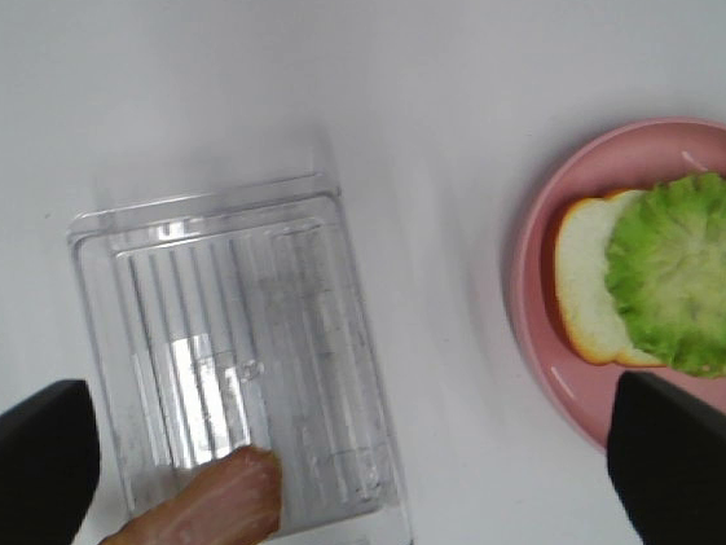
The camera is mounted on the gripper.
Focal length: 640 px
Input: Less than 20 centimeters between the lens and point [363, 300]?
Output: no
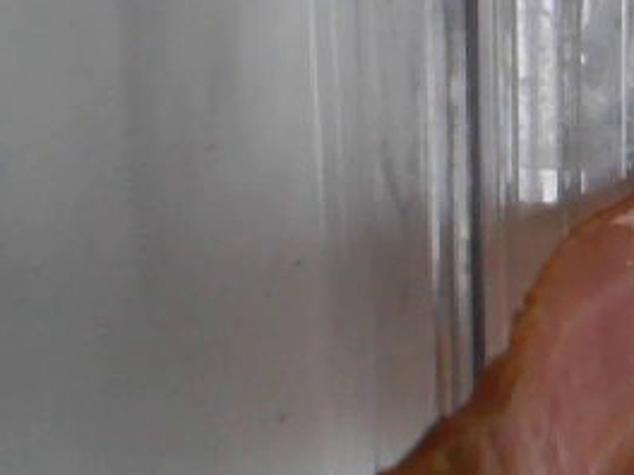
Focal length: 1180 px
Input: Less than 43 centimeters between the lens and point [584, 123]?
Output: yes
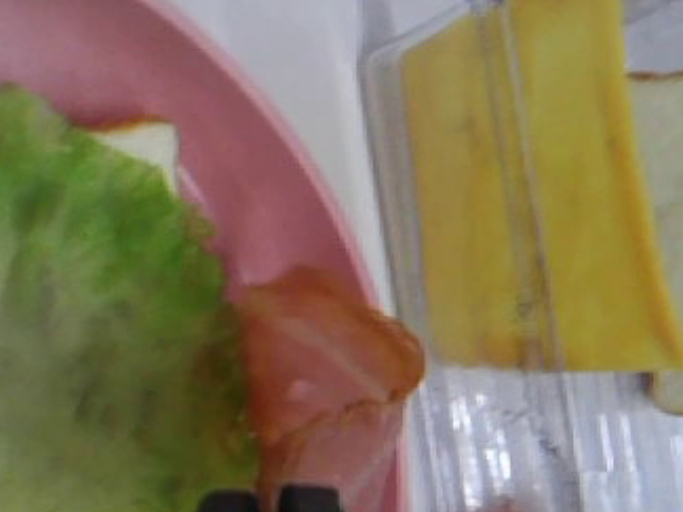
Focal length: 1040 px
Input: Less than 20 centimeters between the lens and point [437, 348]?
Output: no
